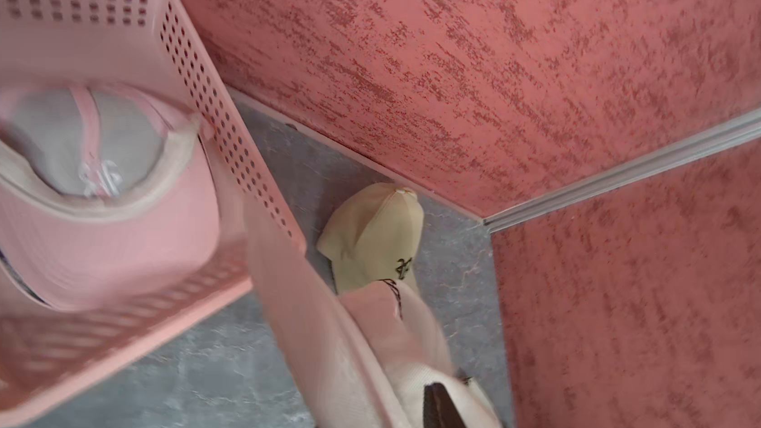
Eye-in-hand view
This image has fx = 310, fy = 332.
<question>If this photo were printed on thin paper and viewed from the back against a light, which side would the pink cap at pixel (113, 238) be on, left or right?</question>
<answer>right</answer>
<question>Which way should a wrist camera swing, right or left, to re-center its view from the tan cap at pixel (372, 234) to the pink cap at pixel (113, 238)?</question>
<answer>left</answer>
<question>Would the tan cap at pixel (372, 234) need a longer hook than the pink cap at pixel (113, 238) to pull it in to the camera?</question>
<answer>yes</answer>
